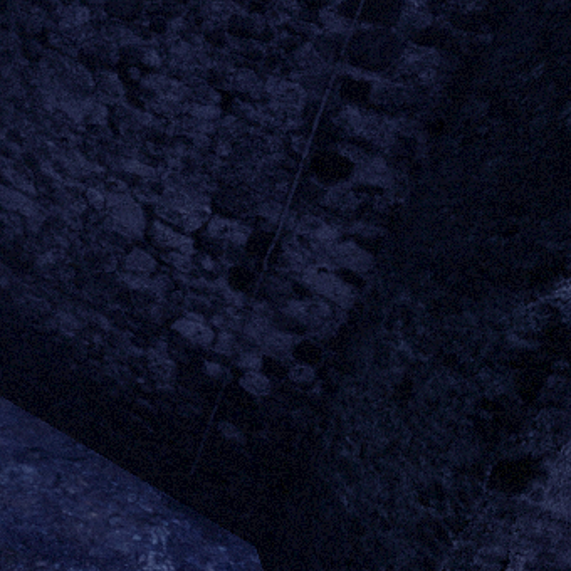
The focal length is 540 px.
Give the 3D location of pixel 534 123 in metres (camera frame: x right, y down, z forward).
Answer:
(1.14, -0.72, 2.67)

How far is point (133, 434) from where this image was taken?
403 centimetres

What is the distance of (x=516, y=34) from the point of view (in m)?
3.14

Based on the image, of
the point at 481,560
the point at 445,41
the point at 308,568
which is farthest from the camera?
the point at 445,41

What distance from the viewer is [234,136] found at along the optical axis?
3949 mm

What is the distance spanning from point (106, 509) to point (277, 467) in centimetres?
121

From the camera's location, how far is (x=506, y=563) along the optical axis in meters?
2.12

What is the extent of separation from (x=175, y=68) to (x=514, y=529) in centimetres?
367

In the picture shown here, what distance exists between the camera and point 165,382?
13.0 feet

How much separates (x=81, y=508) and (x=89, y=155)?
8.67 ft

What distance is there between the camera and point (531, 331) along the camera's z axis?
2167mm

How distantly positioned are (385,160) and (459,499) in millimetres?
2242

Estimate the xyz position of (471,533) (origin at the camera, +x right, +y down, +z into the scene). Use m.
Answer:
(0.73, 0.99, 2.04)

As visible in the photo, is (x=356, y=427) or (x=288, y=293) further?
(x=288, y=293)

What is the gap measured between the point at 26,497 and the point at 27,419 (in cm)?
116

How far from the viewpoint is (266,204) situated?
3847 mm

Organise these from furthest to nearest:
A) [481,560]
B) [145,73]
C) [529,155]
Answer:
[145,73], [529,155], [481,560]

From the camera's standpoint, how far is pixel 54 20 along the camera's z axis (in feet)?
14.6

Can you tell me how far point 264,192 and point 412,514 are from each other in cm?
237

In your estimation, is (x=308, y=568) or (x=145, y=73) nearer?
(x=308, y=568)

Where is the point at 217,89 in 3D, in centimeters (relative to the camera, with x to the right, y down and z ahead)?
(-49, -134, 401)

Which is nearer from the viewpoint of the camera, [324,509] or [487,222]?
[487,222]

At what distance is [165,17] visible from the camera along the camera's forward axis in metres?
4.17
